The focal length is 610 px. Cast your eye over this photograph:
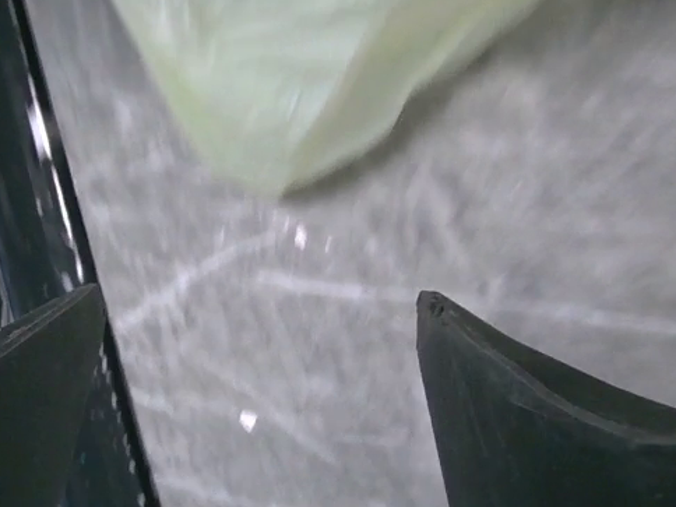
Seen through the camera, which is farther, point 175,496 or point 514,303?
point 175,496

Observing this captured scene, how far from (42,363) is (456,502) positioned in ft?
0.275

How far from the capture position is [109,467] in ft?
1.194

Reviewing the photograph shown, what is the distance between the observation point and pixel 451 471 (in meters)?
0.124

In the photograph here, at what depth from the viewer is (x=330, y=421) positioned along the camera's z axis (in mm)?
322

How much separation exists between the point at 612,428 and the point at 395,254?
23.6 cm

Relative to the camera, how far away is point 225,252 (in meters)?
0.334

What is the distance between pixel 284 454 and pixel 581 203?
0.647ft

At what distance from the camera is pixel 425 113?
29.8 centimetres

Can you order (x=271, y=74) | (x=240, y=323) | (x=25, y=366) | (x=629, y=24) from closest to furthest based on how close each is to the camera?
(x=25, y=366) < (x=271, y=74) < (x=629, y=24) < (x=240, y=323)

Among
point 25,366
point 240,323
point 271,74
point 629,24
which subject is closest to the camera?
point 25,366

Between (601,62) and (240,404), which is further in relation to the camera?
(240,404)

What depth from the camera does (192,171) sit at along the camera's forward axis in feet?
1.106

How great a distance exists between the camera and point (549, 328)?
289mm

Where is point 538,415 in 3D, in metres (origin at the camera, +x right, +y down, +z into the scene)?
(0.026, 0.021, 0.084)

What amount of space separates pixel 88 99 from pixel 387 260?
0.680 ft

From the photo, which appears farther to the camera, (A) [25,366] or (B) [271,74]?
(B) [271,74]

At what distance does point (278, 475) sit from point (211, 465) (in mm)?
41

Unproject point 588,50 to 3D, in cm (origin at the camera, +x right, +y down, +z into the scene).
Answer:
(11.0, -9.0, 27.6)

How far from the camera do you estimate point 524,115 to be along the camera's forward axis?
0.936ft

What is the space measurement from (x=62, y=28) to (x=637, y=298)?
1.150 ft

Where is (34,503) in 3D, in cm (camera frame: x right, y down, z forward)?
(-5.7, 4.7, 10.9)

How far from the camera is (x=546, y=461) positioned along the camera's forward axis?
8.2cm
